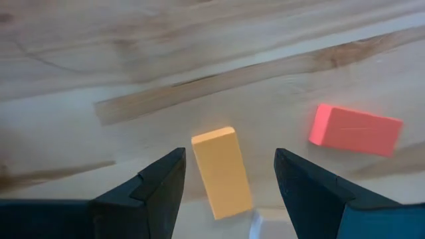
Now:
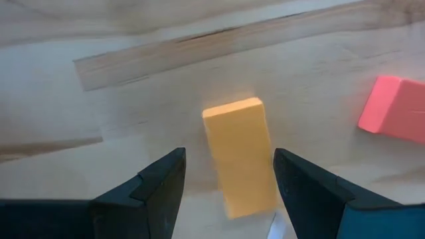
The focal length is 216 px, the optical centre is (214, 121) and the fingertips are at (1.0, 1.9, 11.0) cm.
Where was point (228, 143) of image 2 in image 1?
[211, 161]
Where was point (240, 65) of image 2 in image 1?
[218, 102]
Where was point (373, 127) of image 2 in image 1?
[318, 141]
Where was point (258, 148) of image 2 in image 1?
[235, 164]
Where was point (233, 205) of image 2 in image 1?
[218, 208]
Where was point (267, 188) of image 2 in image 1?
[245, 194]
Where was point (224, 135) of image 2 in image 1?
[208, 156]
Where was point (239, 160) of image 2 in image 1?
[220, 173]
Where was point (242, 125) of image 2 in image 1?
[221, 147]
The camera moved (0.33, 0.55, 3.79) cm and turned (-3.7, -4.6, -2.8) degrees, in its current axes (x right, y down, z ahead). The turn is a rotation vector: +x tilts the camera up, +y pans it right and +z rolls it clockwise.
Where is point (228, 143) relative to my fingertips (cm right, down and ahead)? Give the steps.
Same point in image 1: (211, 161)
Lens distortion: small
Corrected for the turn = (211, 161) rotated by (3.7, 4.6, 2.8) degrees = (227, 147)
Shift in y = 147 - 143 = 4 px, too small to triangulate
Depth ≈ 11.0 cm
Right of the camera = (x - centre x) · depth / focal length = (228 - 214) · 11.0 / 216 = 0.7 cm
Down from the camera = (y - centre y) · depth / focal length = (143 - 121) · 11.0 / 216 = 1.1 cm
From the fingertips = (right, down, depth) - fingertips = (0.7, 1.1, 11.0) - (1.0, 1.9, 11.0) = (-0.3, -0.8, 0.0) cm
Would the fingertips close on that exact spot? yes
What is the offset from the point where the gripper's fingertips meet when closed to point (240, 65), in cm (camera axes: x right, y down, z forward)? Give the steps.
Same point in image 1: (218, 102)
Lens distortion: small
Corrected for the turn = (218, 102) rotated by (3.7, 4.6, 2.8) degrees = (237, 88)
Shift in y = 88 - 65 = 23 px
Pixels from centre = 88 - 121 = -33 px
Depth = (focal length · move down - pixels from centre · move ahead) / shift = (216 · 0.55 - (-33) · 3.79) / 23 = (118.8 - (-125.07)) / 23 = 243.87 / 23 = 10.6 cm
Right of the camera = (x - centre x) · depth / focal length = (240 - 214) · 10.6 / 216 = 1.3 cm
Down from the camera = (y - centre y) · depth / focal length = (65 - 121) · 10.6 / 216 = -2.7 cm
From the fingertips = (right, down, depth) - fingertips = (1.3, -2.7, 10.6) - (1.0, 1.9, 11.0) = (0.3, -4.6, -0.4) cm
Would the fingertips close on that exact spot? no
